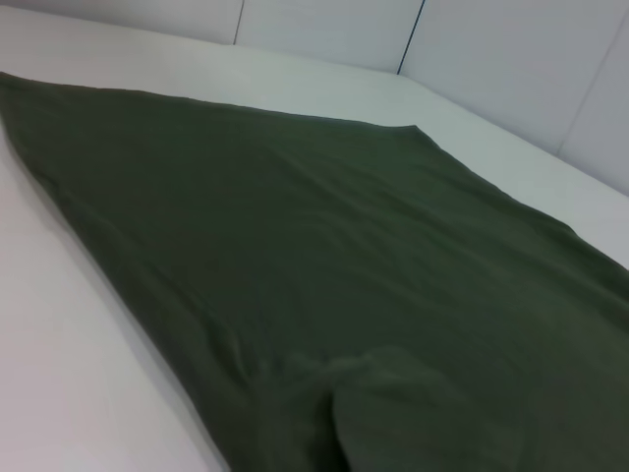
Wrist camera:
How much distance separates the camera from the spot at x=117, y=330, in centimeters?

29.6 centimeters

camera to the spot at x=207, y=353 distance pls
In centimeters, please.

29.6 centimeters

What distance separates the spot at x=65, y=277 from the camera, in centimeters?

32.1 centimeters

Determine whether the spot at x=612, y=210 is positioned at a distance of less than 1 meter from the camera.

yes

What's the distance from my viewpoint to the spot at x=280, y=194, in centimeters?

50.2 centimeters

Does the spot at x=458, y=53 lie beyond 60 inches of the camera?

no

